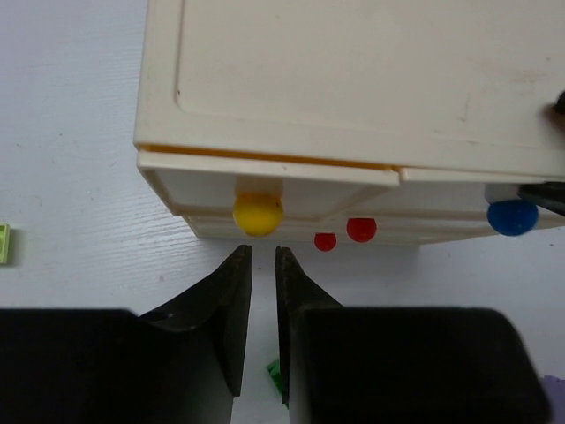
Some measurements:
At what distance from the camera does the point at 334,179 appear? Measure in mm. Roughly 99 millimetres.
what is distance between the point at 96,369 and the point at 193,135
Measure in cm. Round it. Roughly 7 centimetres.
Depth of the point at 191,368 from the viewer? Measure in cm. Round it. Roughly 5 centimetres.
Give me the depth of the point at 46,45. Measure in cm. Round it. Roughly 33 centimetres.
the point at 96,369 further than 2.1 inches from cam Nope.
